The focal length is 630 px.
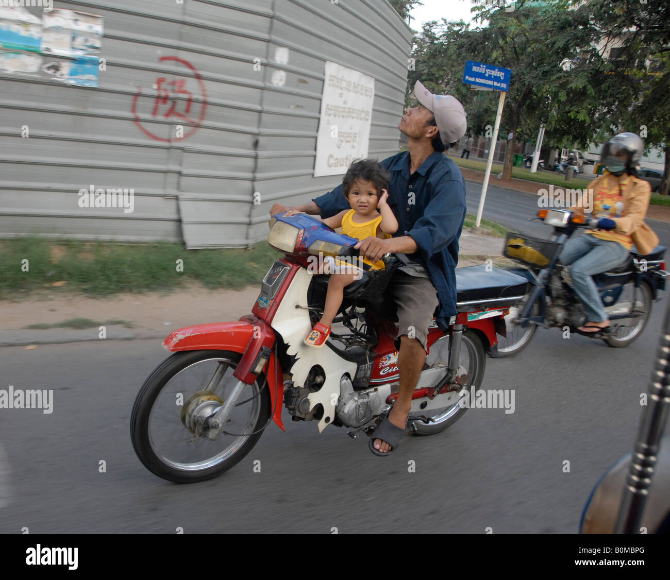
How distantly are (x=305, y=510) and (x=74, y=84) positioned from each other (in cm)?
520

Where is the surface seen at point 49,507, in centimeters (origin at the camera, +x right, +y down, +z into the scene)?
(-132, 100, 290)

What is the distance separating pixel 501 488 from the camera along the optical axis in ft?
11.7

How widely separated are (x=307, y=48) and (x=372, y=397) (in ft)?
20.8

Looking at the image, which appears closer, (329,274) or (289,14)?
(329,274)

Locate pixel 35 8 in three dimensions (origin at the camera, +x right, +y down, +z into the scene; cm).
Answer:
(-291, -274, 612)

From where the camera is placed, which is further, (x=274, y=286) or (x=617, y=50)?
(x=617, y=50)

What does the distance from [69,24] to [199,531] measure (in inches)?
214

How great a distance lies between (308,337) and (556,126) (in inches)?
1058

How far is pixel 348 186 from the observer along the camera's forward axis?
11.2 feet

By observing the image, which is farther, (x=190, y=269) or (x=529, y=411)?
(x=190, y=269)

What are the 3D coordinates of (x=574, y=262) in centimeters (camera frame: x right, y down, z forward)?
(229, -26, 602)

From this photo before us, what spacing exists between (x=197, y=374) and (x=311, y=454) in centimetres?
100

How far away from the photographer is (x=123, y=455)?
3.43 meters

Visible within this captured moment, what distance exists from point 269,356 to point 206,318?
111 inches

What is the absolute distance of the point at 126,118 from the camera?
22.0 feet

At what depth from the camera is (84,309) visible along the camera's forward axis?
5.60 meters

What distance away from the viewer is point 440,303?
3.64 meters

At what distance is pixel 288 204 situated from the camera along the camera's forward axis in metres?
8.88

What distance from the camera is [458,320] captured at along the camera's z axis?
12.9 feet

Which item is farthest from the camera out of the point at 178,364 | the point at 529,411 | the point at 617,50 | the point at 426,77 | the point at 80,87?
the point at 426,77

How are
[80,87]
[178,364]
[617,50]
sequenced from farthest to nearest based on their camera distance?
[617,50] → [80,87] → [178,364]
